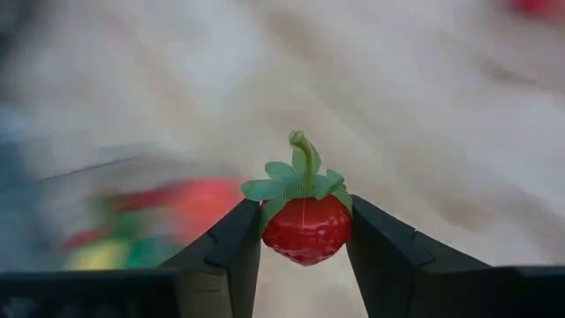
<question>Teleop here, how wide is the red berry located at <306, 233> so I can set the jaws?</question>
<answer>~2.4 cm.</answer>
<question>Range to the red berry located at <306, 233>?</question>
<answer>~8.6 cm.</answer>
